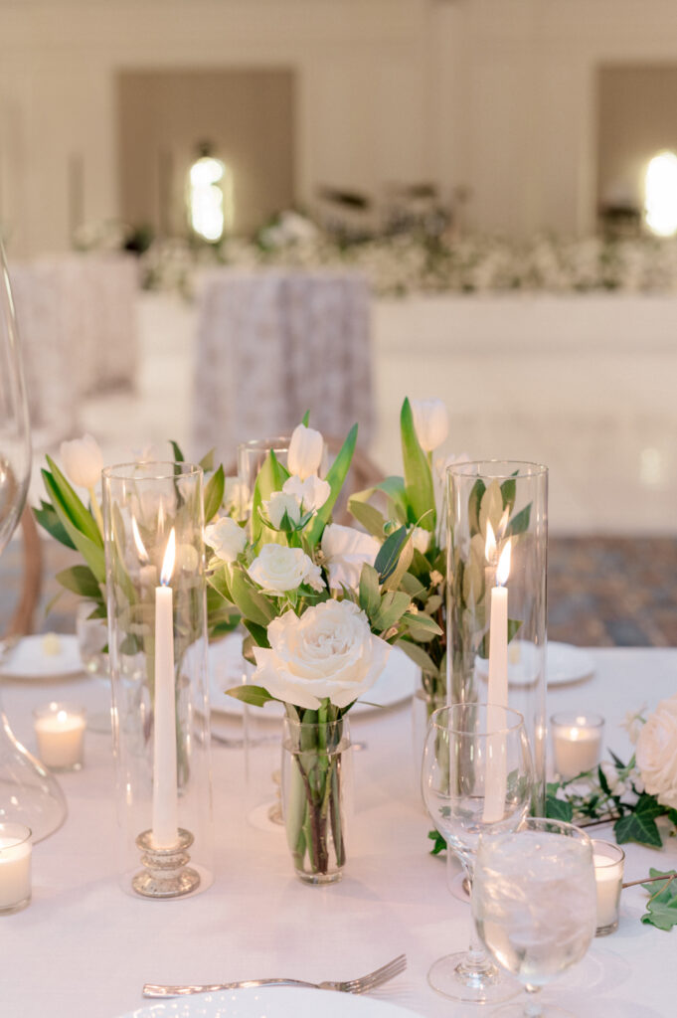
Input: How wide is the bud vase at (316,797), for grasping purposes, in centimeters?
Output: 4.8cm
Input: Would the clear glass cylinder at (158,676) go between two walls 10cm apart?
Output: yep
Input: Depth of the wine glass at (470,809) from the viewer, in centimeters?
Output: 120.4cm
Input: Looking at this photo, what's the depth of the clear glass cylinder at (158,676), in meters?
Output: 1.285m
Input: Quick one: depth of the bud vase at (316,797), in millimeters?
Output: 1307mm
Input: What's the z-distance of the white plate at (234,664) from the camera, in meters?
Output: 1.786m
